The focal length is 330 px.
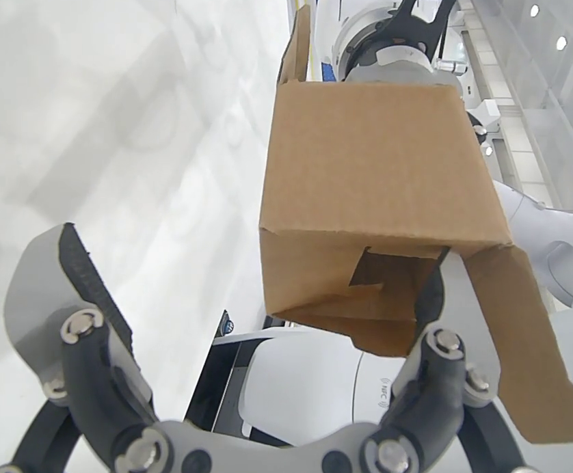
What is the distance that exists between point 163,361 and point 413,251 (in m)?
0.25

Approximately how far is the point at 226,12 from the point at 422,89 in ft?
0.92

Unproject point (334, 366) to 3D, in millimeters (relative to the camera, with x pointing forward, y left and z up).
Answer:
(492, -71, -195)

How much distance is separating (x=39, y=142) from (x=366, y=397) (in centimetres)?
45.5

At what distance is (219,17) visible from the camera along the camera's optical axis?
318mm

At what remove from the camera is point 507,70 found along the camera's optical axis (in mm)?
5488

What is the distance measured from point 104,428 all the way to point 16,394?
142mm

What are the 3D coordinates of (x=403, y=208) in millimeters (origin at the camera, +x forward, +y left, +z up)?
(107, -37, 9)

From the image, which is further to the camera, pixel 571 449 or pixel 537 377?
pixel 571 449

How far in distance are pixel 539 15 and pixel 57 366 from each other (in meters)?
7.08

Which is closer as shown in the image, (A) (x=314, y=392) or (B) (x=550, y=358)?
(B) (x=550, y=358)

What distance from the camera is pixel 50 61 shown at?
15.4 cm

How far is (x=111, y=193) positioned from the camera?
204 millimetres

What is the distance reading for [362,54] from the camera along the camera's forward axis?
0.779 feet

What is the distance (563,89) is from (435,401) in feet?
21.01

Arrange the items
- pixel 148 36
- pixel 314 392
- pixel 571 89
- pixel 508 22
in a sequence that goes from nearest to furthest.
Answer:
pixel 148 36
pixel 314 392
pixel 571 89
pixel 508 22

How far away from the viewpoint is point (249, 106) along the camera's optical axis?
0.43 metres

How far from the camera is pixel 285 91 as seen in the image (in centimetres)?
14.0

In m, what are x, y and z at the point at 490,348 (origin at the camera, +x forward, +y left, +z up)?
(0.089, -0.055, -0.030)

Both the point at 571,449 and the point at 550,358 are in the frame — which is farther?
the point at 571,449

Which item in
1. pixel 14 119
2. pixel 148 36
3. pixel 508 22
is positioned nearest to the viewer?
pixel 14 119

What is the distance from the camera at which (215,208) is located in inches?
14.07

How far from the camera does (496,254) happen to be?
0.347 feet
